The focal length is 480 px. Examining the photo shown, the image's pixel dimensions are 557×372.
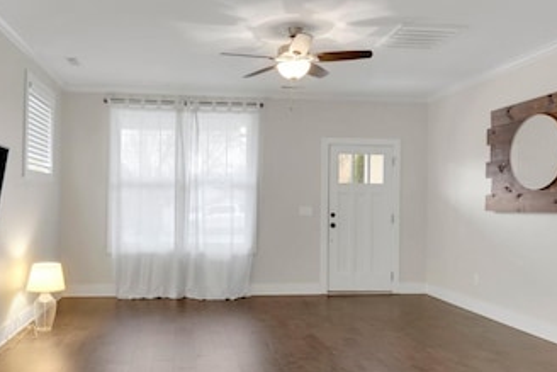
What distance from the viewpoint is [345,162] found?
21.8ft

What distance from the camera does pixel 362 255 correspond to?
662 cm

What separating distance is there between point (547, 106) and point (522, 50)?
0.58 metres

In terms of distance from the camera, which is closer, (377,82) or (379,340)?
(379,340)

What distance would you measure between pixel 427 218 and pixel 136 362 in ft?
14.8

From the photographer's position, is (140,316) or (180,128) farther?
(180,128)

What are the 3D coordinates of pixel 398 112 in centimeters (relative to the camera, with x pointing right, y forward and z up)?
(158, 680, 98)

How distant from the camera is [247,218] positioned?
612cm

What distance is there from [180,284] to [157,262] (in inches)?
16.2

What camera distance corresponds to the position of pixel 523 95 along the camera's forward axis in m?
5.05

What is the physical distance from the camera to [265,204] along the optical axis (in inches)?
249

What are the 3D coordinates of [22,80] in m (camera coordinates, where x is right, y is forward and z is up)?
(-2.40, 4.31, 0.98)

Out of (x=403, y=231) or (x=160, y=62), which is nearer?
(x=160, y=62)

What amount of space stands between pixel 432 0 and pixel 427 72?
6.54ft

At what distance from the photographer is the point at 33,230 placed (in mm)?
4648

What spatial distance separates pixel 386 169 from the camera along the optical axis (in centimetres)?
674

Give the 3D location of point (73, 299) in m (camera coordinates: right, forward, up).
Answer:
(-2.52, 5.64, -1.40)

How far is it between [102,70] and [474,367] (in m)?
4.53

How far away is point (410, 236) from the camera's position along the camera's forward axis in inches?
265

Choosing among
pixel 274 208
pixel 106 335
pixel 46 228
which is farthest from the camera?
pixel 274 208

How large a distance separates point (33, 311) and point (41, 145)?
173 centimetres

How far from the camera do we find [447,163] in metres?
6.35

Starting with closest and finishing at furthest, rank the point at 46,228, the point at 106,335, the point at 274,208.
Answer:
1. the point at 106,335
2. the point at 46,228
3. the point at 274,208
